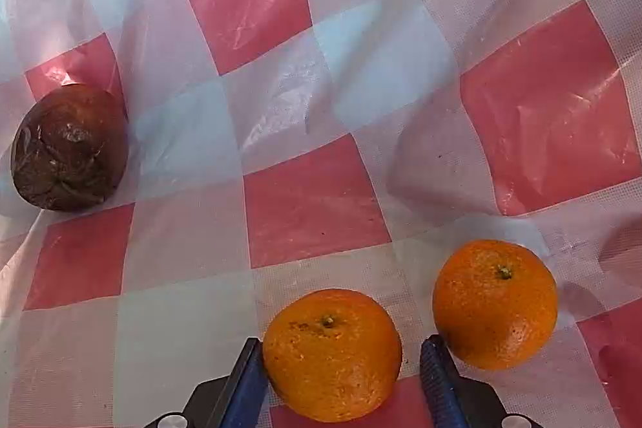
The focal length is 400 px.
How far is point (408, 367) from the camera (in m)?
0.126
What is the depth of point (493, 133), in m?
0.122
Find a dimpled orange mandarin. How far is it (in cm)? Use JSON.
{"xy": [334, 344], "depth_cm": 9.4}
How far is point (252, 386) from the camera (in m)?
0.094
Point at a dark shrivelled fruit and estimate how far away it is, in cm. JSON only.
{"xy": [69, 155], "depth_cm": 14.1}
